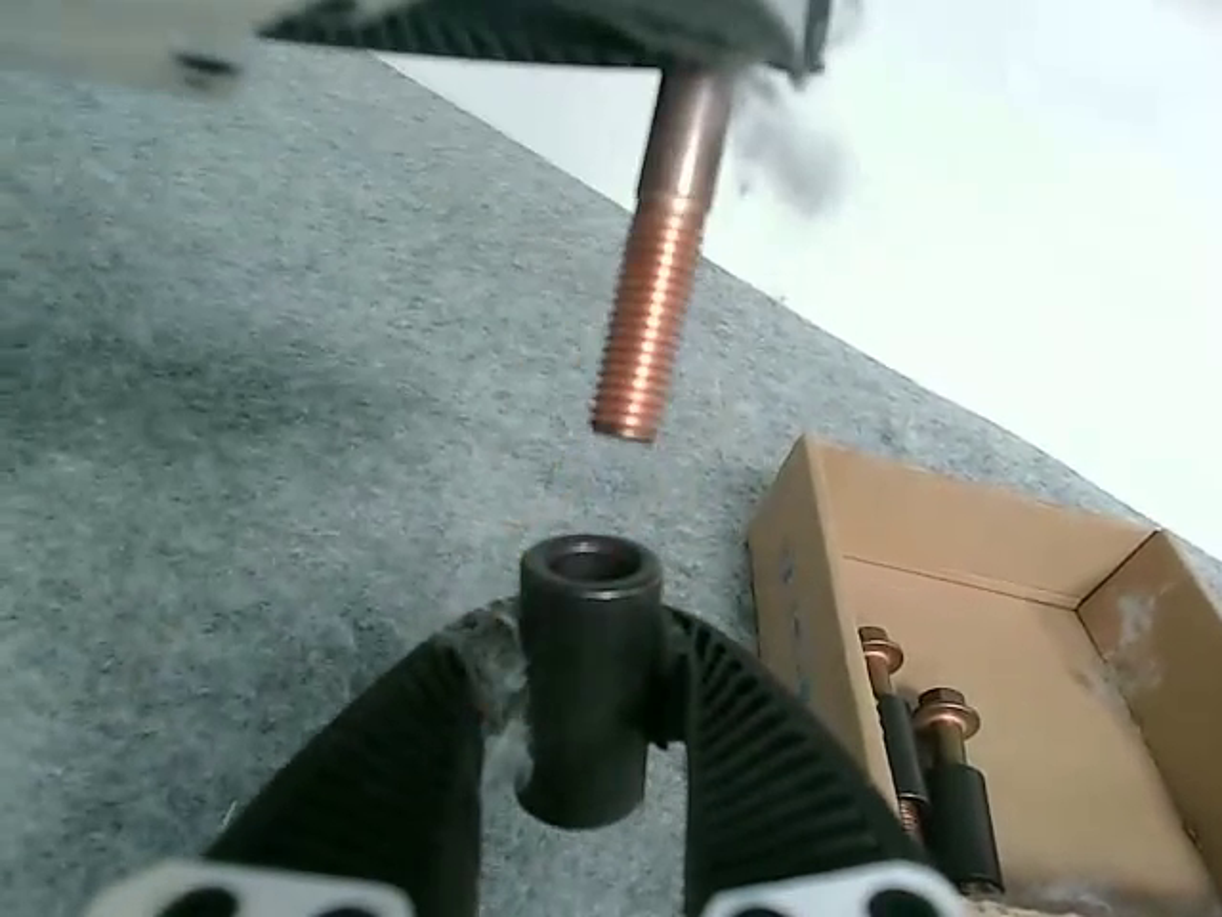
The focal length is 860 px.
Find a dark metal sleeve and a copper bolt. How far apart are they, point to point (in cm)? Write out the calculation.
Dark metal sleeve: pixel (592, 587), depth ≈ 10.6 cm
Copper bolt: pixel (680, 163), depth ≈ 11.2 cm
Difference across the image ≈ 5.5 cm
Depth difference = 11.2 - 10.6 = 0.6 cm
Total distance = √(difference across the image² + depth difference²) = √(5.5² + 0.6²) = 5.5 cm
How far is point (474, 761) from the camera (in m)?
0.096
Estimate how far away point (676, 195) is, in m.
0.112
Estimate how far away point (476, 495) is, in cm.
30.0
